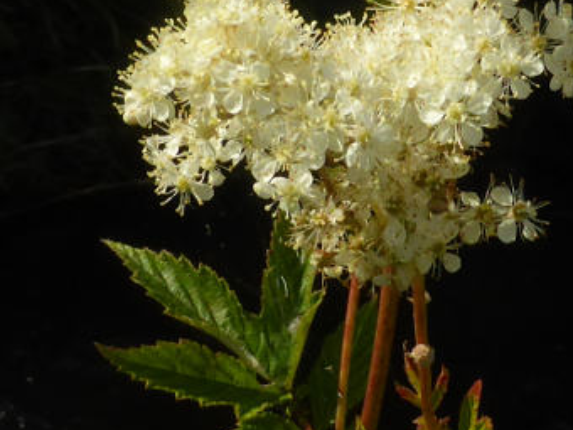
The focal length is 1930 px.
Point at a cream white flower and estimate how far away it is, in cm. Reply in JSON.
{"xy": [376, 71], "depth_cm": 27.1}
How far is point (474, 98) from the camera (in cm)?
26.8
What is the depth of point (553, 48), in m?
0.289
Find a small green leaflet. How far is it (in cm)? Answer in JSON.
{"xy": [194, 373], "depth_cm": 31.6}
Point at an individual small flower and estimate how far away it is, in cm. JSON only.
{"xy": [514, 215], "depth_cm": 29.2}
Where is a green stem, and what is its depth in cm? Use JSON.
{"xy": [346, 371], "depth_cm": 30.1}
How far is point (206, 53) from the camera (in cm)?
27.1
